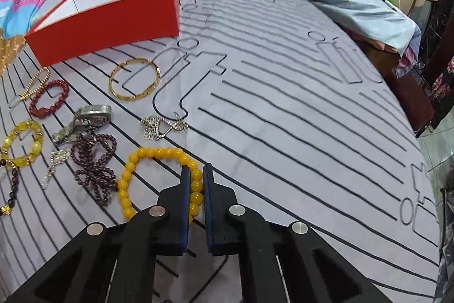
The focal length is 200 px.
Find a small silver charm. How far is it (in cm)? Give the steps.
Location: (151, 122)
Edges: (144, 130), (181, 119)
Span in pixels = sqrt((181 - 144)^2 + (130 - 119)^2) = 39 px
Actual span ≈ 3.2 cm
Depth = focal length * actual span / span in pixels = 200 * 3.2 / 39 = 16.4 cm
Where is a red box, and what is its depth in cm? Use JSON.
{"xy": [131, 7], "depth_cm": 19.9}
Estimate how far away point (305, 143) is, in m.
0.141
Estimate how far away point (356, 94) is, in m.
0.163
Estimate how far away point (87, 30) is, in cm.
21.2
